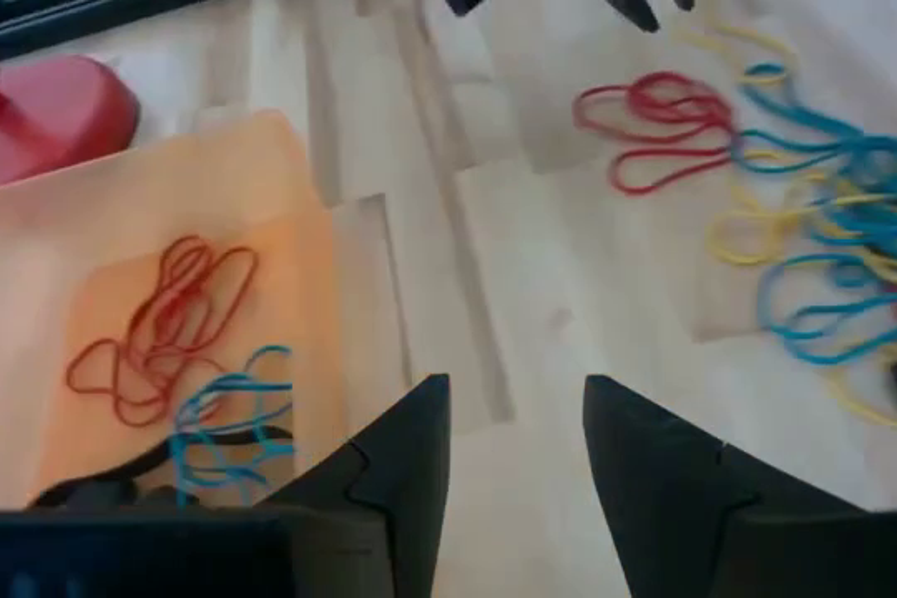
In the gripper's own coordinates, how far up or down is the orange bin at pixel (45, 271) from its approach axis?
It's 1.4 inches down.

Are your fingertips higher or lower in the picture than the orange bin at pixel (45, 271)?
The fingertips are lower in the picture.

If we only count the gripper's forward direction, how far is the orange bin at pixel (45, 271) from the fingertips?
That'd be 8.2 inches.

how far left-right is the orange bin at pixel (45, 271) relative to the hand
It's 10.4 inches to the left.

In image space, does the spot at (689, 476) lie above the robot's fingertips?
No.

